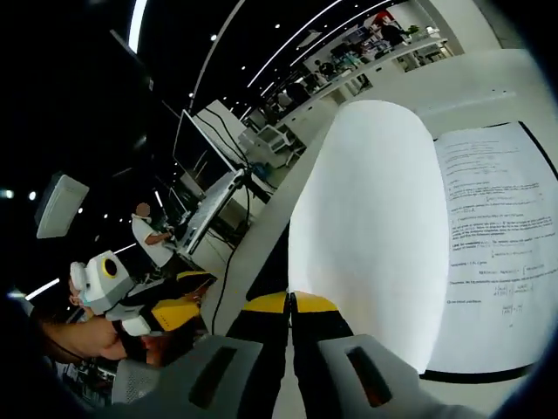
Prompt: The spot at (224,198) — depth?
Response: 0.45 m.

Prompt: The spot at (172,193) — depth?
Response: 1.21 m.

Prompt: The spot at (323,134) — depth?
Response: 0.68 m.

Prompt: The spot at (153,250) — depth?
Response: 1.75 m.

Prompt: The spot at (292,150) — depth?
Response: 3.15 m.

